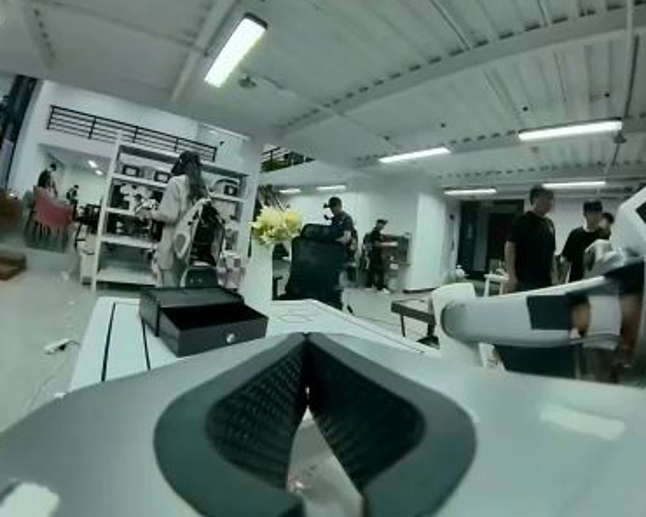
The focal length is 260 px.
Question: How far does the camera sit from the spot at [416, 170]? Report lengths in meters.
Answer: 4.92

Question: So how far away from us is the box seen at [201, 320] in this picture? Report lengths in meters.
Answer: 0.64

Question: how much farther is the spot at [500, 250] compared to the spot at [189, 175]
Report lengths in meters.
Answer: 3.37

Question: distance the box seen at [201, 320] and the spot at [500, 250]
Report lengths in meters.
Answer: 5.86

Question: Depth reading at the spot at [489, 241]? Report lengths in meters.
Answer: 5.05

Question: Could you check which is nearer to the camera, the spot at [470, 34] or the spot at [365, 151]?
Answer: spot at [470, 34]

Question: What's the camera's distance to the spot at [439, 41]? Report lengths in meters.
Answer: 1.77

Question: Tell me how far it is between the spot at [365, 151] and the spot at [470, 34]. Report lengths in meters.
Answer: 3.18

